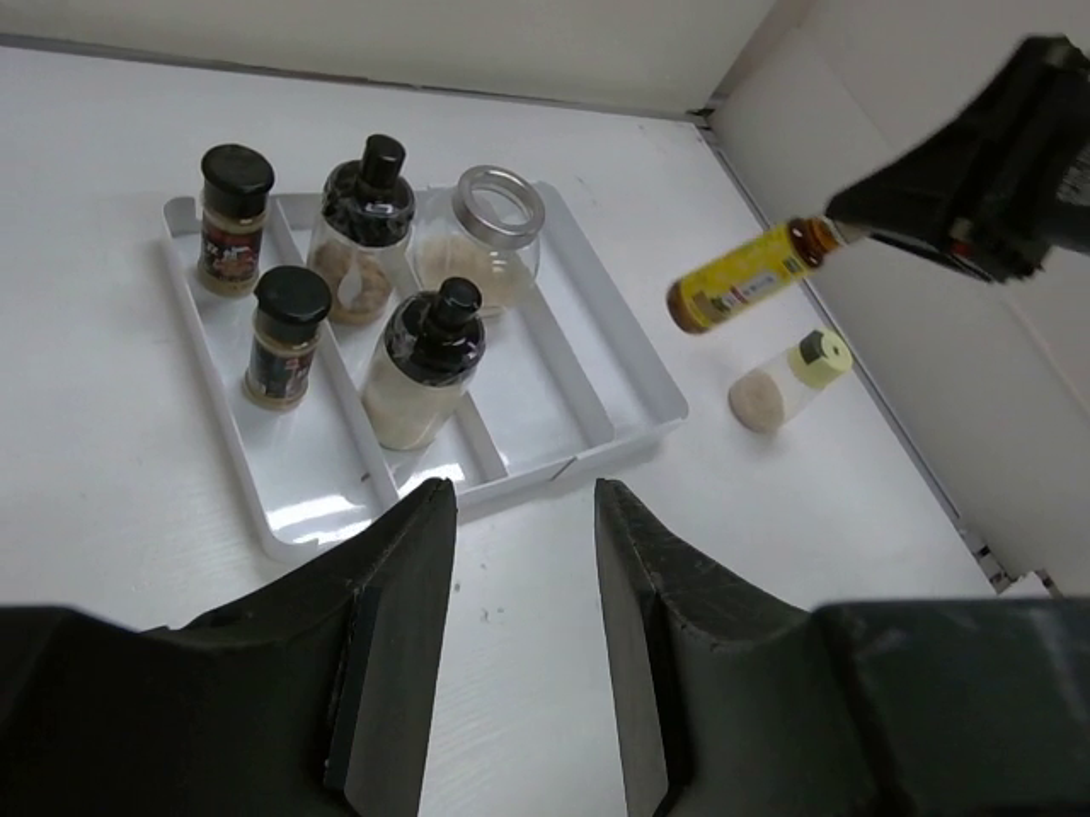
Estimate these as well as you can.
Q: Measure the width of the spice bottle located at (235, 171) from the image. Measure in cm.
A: It's about 3.6cm across.
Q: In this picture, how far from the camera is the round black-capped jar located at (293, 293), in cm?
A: The round black-capped jar located at (293, 293) sits about 37.1cm away.
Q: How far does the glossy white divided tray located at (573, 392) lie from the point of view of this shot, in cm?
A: That's 55.5cm.
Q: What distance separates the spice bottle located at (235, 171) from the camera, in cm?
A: It's 39.5cm away.
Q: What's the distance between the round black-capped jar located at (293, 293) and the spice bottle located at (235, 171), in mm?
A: Around 93mm.
